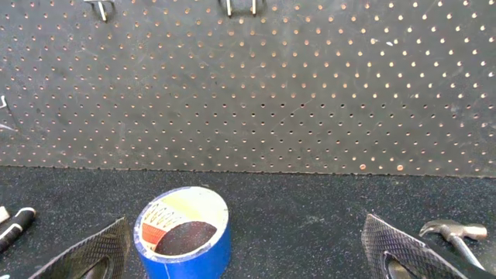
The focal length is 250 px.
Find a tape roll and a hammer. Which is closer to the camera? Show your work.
Tape roll: at (181, 227), depth ≈ 29.6 cm
Hammer: at (453, 231), depth ≈ 25.9 cm
Compare the depths: 25.9 < 29.6
Closer: hammer
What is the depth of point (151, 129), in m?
0.365
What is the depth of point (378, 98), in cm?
31.4
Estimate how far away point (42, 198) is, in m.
0.345
